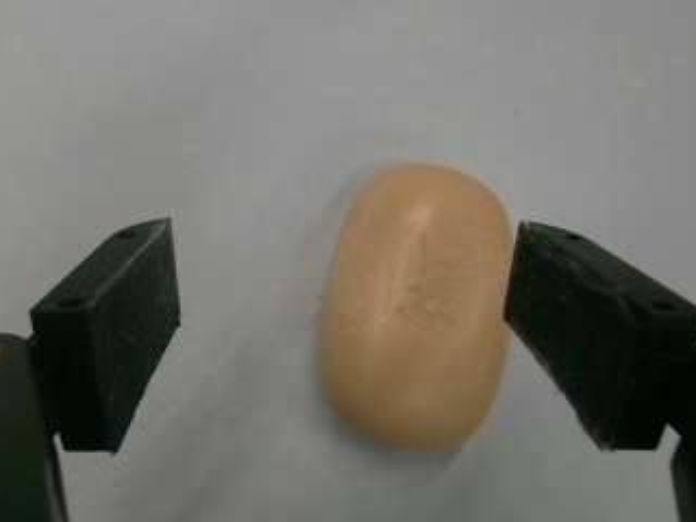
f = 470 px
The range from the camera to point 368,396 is 0.137m.
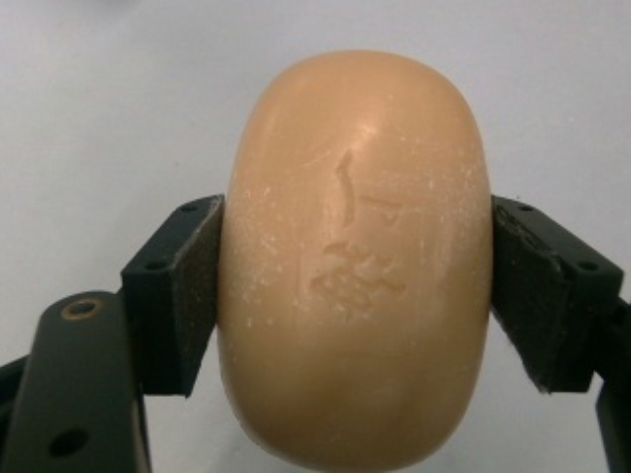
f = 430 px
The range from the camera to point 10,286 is 0.176m.
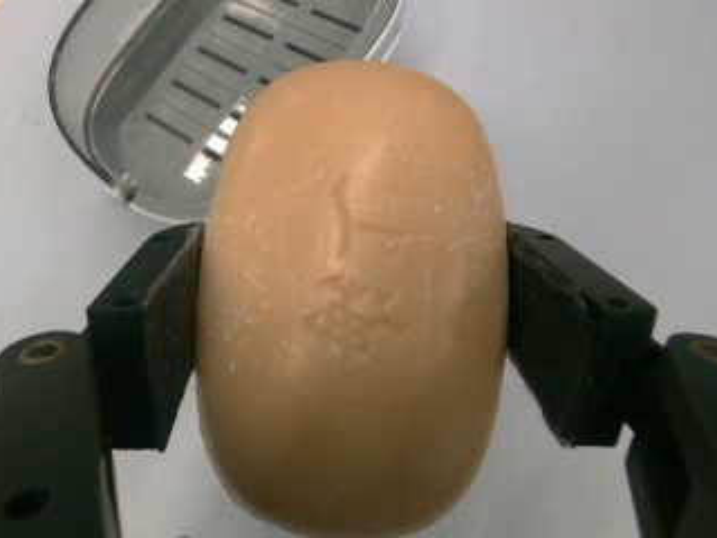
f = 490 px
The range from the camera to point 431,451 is 0.083m.
